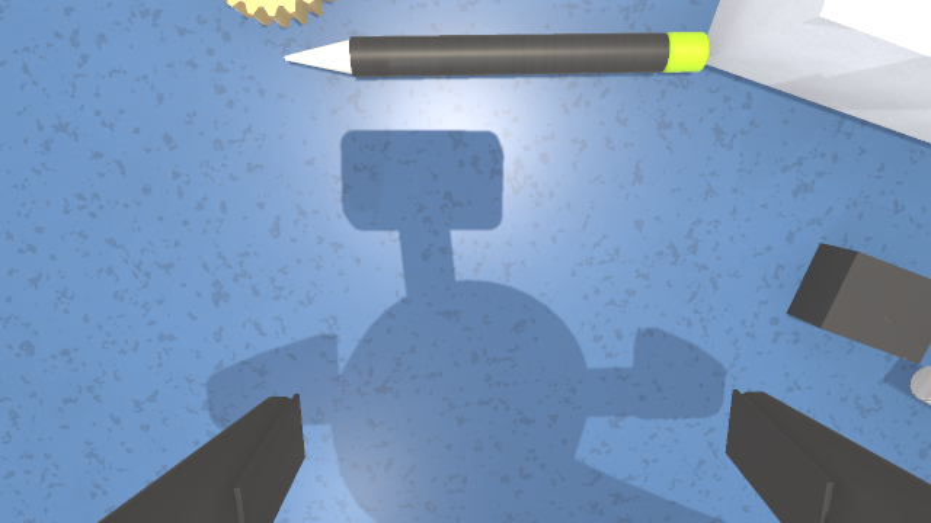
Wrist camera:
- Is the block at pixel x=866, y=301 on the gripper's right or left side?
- Looks like right.
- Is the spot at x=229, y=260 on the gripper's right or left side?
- Looks like left.
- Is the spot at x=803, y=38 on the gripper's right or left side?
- Looks like right.
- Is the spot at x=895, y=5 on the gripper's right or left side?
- Looks like right.
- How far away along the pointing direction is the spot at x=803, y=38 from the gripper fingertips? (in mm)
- 23 mm along the approach axis.
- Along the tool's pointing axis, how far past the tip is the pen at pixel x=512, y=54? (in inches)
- Roughly 1.9 in.
